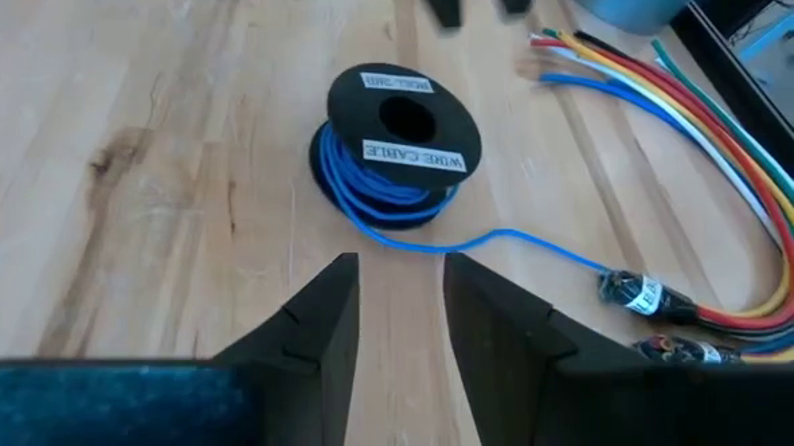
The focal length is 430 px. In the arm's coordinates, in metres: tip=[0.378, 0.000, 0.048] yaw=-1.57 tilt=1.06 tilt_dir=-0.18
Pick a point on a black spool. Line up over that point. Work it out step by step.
Black spool: pixel (402, 151)
Going straight down, the gripper lands at: (344, 350)
Gap right in the image ≈ 0.011 m
Gap up in the image ≈ 0.065 m
Image right, in the arm's axes = (cos(yaw), sin(yaw)) = (cos(-1.57), sin(-1.57)) = (0.001, -1.000)
Image up, in the arm's axes = (-sin(yaw), cos(yaw)) = (1.000, 0.001)
Move = gap right * image right + gap up * image up = 0.011 * (0.001, -1.000) + 0.065 * (1.000, 0.001) = (0.065, -0.011) m
New position = tip + move = (0.378, 0.000) + (0.065, -0.011) = (0.443, -0.011) m
Distance to move = sqrt(0.065^2 + (-0.011)^2) = 0.066 m
Lined up before the move (within 0.02 m)? 0.066 >= 0.02, so no
